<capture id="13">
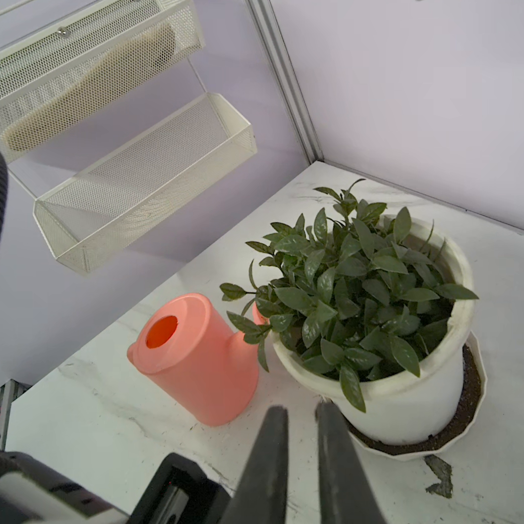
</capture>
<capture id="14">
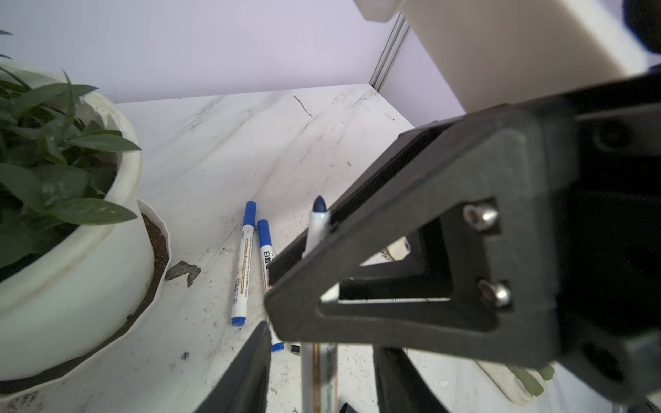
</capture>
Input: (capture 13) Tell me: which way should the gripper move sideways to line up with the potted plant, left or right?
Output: right
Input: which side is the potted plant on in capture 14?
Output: left
